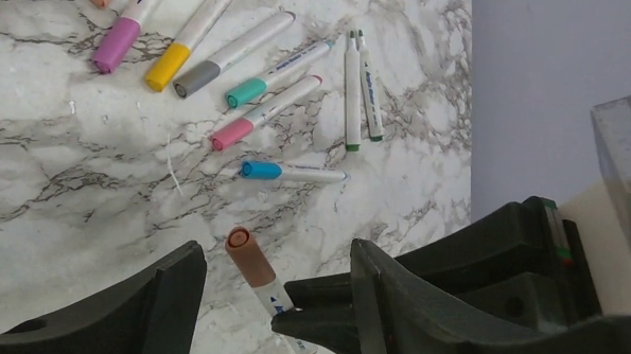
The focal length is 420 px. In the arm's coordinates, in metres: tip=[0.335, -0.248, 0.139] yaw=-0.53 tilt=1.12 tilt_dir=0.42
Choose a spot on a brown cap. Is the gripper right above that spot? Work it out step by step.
Brown cap: at (244, 250)
Where the gripper would land: (233, 242)
Offset right in the picture: about 0.003 m
Offset up in the picture: about -0.004 m
Picture right, in the arm's axes = (cos(yaw), sin(yaw)) = (cos(-0.53), sin(-0.53)) = (0.863, -0.506)
Picture up, in the arm's axes = (-sin(yaw), cos(yaw)) = (0.506, 0.863)
Move = offset right * picture right + offset up * picture up = 0.003 * (0.863, -0.506) + (-0.004) * (0.506, 0.863) = (0.001, -0.005) m
New position = tip + move = (0.335, -0.248) + (0.001, -0.005) = (0.336, -0.253) m
Distance to move = sqrt(0.001^2 + (-0.005)^2) = 0.005 m
Lined up (within 0.02 m)? 0.005 < 0.02, so yes
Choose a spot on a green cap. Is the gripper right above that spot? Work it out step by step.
Green cap: at (251, 88)
Where the gripper would land: (233, 242)
Offset right in the picture: about 0.097 m
Offset up in the picture: about 0.087 m
Picture right, in the arm's axes = (cos(yaw), sin(yaw)) = (cos(-0.53), sin(-0.53)) = (0.863, -0.506)
Picture up, in the arm's axes = (-sin(yaw), cos(yaw)) = (0.506, 0.863)
Move = offset right * picture right + offset up * picture up = 0.097 * (0.863, -0.506) + 0.087 * (0.506, 0.863) = (0.128, 0.026) m
New position = tip + move = (0.335, -0.248) + (0.128, 0.026) = (0.463, -0.222) m
Distance to move = sqrt(0.128^2 + 0.026^2) = 0.131 m
Lined up (within 0.02 m)? 0.131 >= 0.02, so no
